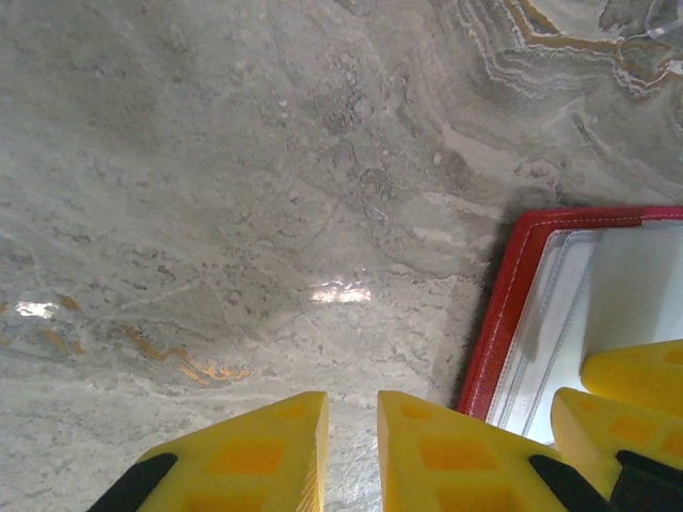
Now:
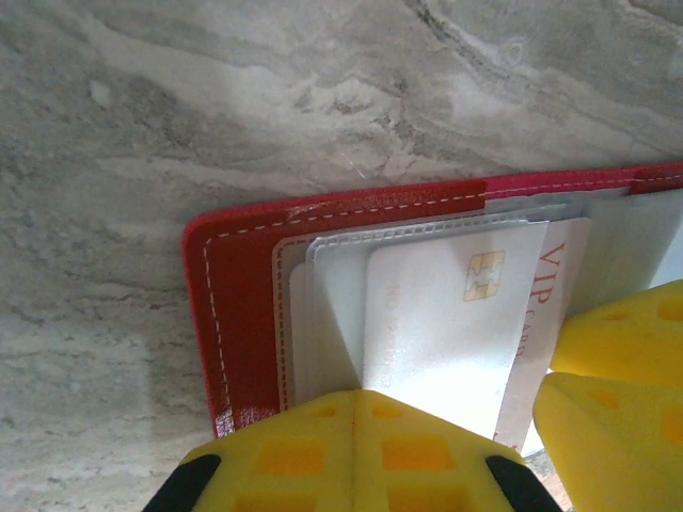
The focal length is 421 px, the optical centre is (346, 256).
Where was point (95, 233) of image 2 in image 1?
[406, 232]
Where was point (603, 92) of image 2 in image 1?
[662, 174]
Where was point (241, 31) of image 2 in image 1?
[502, 132]
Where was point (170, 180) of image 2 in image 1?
[448, 207]
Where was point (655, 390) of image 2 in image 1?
moved
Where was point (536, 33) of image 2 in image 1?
[631, 140]
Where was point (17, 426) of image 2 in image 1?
[322, 352]
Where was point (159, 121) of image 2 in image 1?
[455, 174]
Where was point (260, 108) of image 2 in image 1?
[498, 171]
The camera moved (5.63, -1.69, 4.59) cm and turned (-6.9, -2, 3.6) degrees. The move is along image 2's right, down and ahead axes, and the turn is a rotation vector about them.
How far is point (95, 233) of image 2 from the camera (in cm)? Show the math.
In image 1: (406, 232)
Lens distortion: small
Corrected for the turn = (406, 232) rotated by (6.9, 2, -3.6) degrees = (419, 176)
Shift in x = 419 − 95 = 324 px
Pixels from centre = 419 − 346 = 73 px
Depth = (focal length × move right − pixels from centre × move ahead) ÷ shift = (421 × 5.63 − 73 × 4.59) ÷ 324 = (2370.23 − 335.07) ÷ 324 = 2035.16 ÷ 324 = 6.3 cm
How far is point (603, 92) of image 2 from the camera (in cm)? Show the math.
In image 1: (662, 174)
Lens distortion: small
Corrected for the turn = (662, 174) rotated by (6.9, 2, -3.6) degrees = (690, 95)
Shift in x = 690 − 603 = 87 px
Pixels from centre = 690 − 346 = 344 px
Depth = (focal length × move right − pixels from centre × move ahead) ÷ shift = (421 × 5.63 − 344 × 4.59) ÷ 87 = (2370.23 − 1578.96) ÷ 87 = 791.27 ÷ 87 = 9.1 cm
